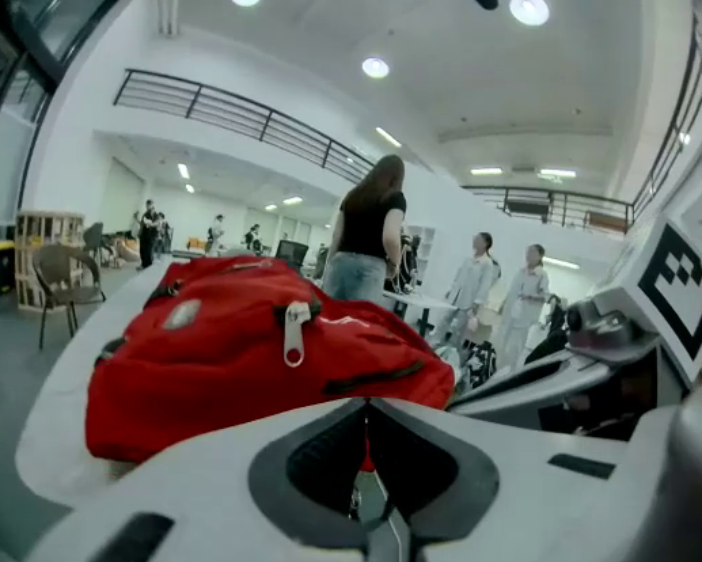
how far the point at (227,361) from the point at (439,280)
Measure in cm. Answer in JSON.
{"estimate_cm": 378.6}
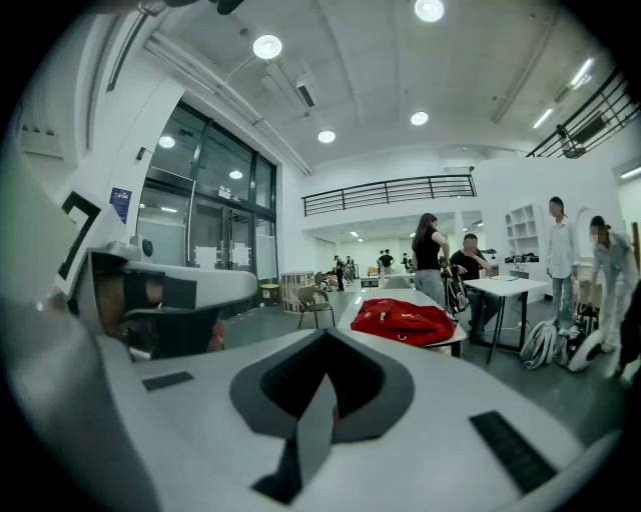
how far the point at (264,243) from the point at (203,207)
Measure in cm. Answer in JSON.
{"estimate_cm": 196.7}
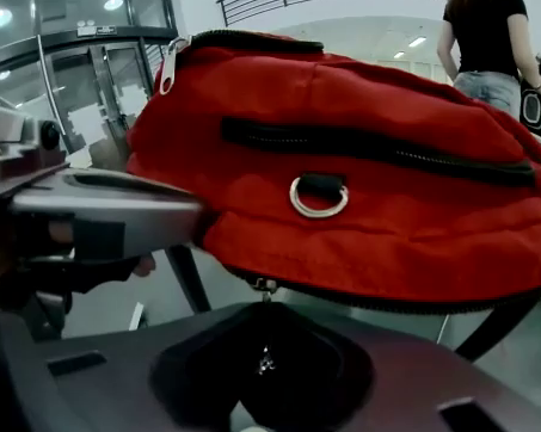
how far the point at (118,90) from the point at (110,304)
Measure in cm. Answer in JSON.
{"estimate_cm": 308.1}
